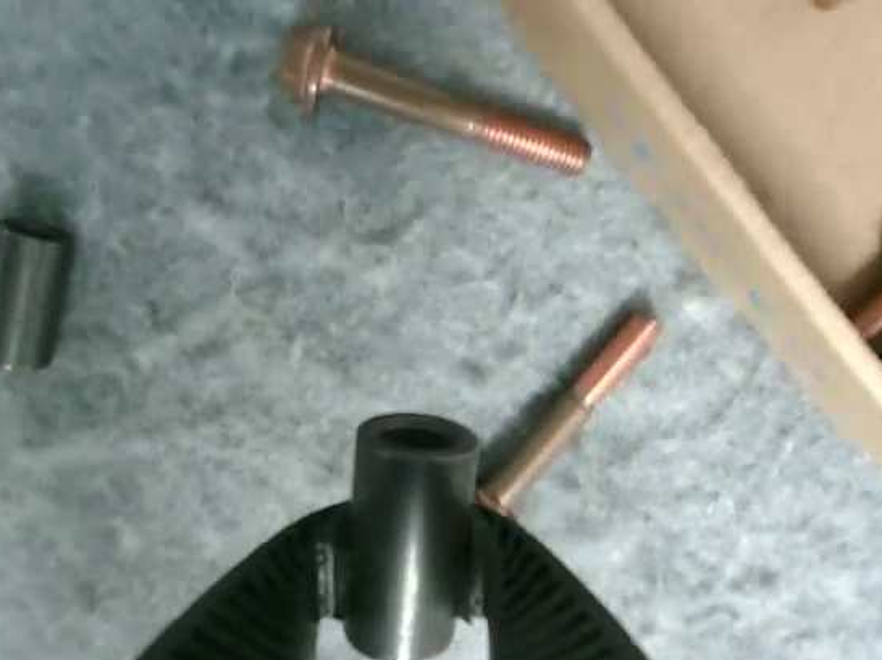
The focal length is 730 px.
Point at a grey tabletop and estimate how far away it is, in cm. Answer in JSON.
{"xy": [199, 486], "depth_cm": 20.6}
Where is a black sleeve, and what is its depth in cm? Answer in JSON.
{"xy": [415, 486], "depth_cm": 10.7}
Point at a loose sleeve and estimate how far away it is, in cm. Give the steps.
Location: (25, 291)
Opposite edges: (9, 370), (37, 221)
Size in pixels = √((37 − 9)² + (370 − 221)²) = 152 px
Actual size ≈ 3.7 cm
Distance = focal length × actual size ÷ size in pixels = 730 × 3.7 ÷ 152 = 17.8 cm
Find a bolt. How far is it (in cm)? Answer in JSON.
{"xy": [577, 402], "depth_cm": 19.2}
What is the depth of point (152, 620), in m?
0.22
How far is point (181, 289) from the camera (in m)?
0.19
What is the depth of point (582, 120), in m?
0.18
